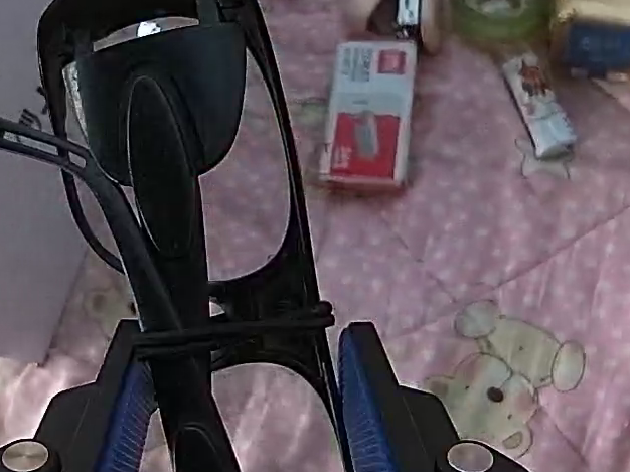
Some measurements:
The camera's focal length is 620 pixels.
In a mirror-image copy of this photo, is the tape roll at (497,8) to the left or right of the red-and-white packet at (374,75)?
Left.

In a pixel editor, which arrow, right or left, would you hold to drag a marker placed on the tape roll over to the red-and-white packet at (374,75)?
Left.

